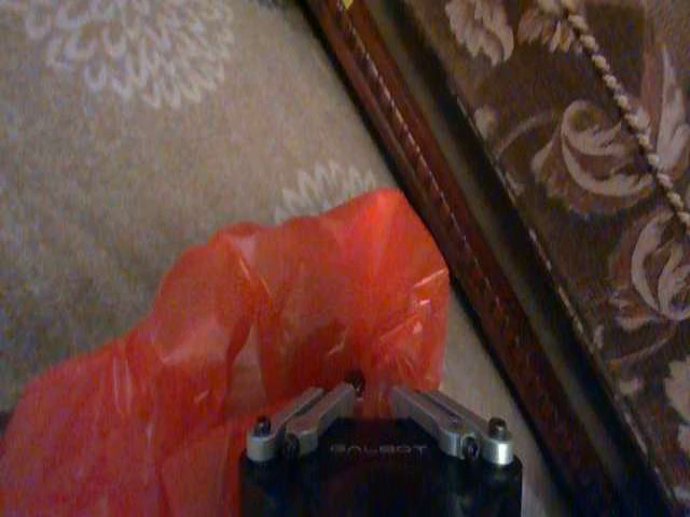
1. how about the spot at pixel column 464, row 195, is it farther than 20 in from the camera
Yes.
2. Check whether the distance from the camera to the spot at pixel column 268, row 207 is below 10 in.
No.
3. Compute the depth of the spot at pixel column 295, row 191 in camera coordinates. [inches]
25.1 in.
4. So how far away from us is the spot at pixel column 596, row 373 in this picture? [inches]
23.0 in.
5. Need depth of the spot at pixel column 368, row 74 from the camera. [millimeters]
663 mm.
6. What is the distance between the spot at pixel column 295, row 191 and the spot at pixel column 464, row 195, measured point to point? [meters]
0.320 m.
